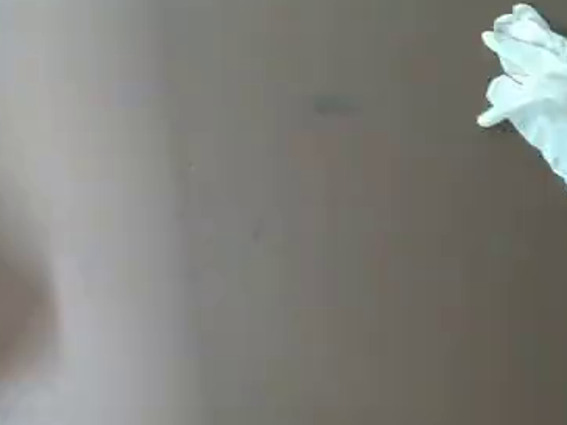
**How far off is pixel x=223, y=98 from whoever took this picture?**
65.1 centimeters.

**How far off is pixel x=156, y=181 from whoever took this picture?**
65.6 centimeters.

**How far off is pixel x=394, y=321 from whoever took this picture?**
64.4 centimeters.

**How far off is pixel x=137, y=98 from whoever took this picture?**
65.6 centimeters.

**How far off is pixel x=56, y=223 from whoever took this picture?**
66.3 centimeters.

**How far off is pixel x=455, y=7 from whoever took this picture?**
63.8 centimeters.

